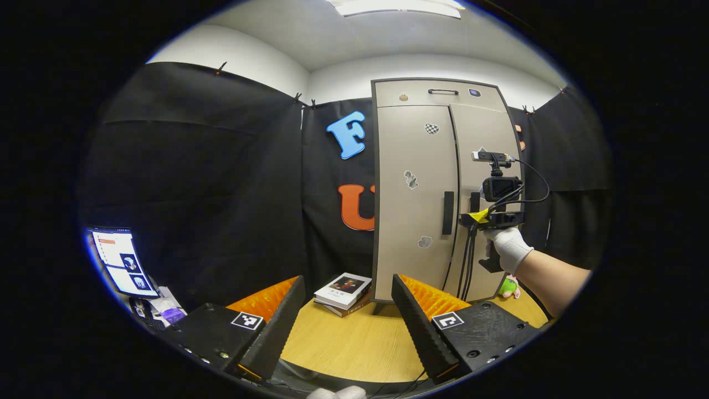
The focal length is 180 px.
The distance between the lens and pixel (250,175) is 77.6cm.
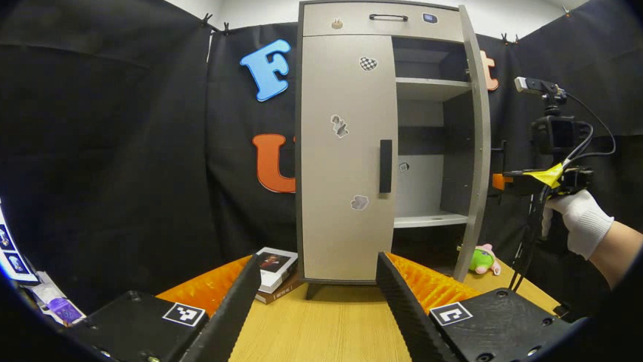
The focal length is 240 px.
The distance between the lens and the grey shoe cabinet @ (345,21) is 50.7cm.
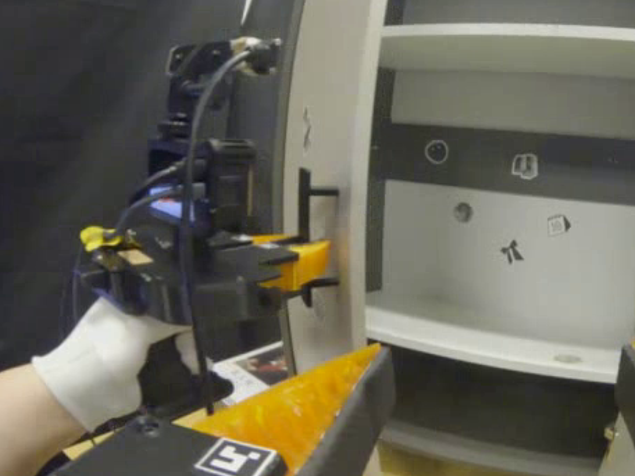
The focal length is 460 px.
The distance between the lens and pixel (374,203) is 31.9cm.
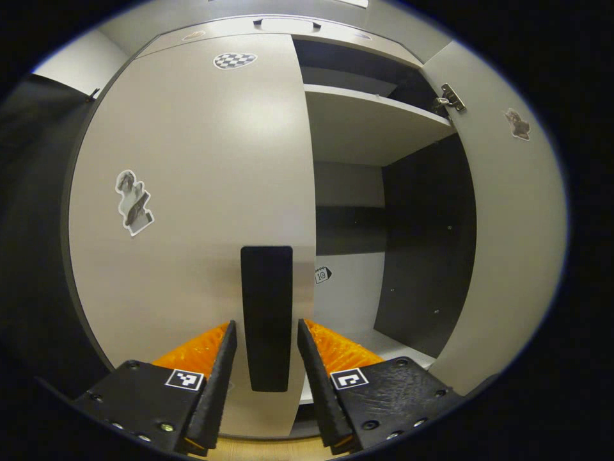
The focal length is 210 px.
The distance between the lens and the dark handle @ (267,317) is 13.5cm.
